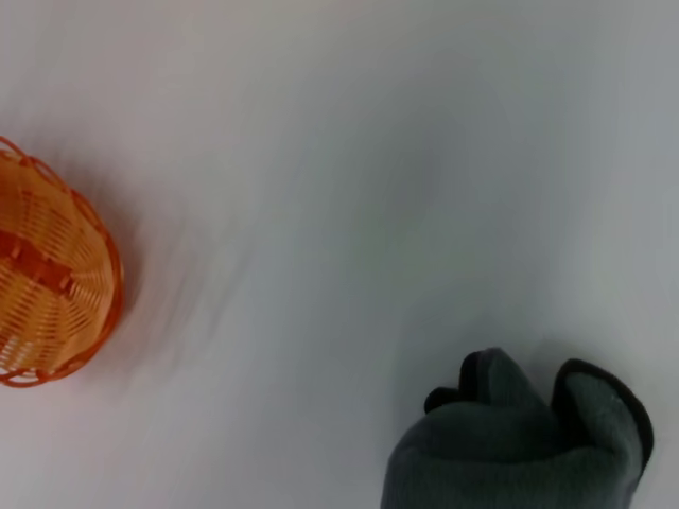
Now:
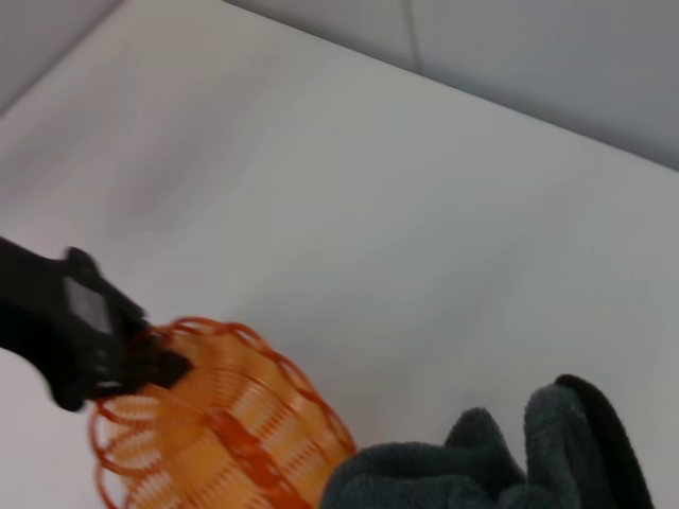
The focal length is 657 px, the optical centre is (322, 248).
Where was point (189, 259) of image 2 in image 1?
out of view
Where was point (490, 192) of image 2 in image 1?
out of view
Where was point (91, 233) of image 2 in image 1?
out of view
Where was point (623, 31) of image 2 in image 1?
out of view
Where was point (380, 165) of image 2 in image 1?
out of view
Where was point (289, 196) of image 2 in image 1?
out of view
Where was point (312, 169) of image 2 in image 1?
out of view
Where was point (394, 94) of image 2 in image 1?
out of view
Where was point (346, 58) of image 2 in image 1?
out of view
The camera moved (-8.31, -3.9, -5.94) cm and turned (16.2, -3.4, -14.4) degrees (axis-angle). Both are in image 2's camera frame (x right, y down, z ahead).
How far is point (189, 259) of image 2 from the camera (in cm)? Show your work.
In image 1: out of view, so can't triangulate
Estimated depth: about 48.2 cm
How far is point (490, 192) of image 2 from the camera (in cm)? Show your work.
In image 1: out of view, so can't triangulate
Estimated depth: about 45.7 cm
